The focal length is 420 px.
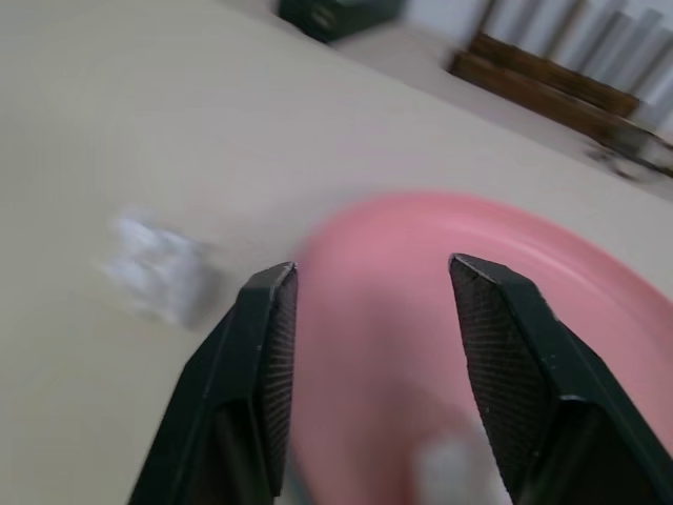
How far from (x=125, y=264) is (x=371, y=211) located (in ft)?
0.373

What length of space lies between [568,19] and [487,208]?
40.3 cm

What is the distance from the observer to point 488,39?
0.514m

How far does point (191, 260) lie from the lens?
0.560ft

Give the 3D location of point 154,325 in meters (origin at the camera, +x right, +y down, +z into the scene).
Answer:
(-0.069, 0.029, 0.157)

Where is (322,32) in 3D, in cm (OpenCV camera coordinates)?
(-1.2, -22.2, 41.8)

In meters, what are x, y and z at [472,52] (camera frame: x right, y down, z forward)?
(0.179, -0.254, 0.526)

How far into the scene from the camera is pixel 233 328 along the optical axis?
6.9 cm

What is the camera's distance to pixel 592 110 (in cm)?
43.7

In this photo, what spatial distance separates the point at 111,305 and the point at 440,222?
165mm

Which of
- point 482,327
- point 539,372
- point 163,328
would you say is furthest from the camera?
point 163,328

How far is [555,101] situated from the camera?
439 millimetres

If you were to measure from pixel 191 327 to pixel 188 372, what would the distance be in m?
0.101

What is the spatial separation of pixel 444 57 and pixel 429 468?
0.507 m

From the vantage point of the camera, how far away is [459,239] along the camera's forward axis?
0.228m

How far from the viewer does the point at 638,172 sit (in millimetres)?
405

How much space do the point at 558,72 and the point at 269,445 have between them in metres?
0.577

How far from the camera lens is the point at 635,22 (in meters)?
0.471

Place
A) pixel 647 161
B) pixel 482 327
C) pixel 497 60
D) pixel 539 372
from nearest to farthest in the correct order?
pixel 539 372
pixel 482 327
pixel 647 161
pixel 497 60

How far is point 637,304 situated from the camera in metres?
0.213

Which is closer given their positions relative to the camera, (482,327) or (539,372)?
(539,372)

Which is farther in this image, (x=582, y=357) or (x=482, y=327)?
(x=482, y=327)

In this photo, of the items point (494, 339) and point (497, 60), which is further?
point (497, 60)
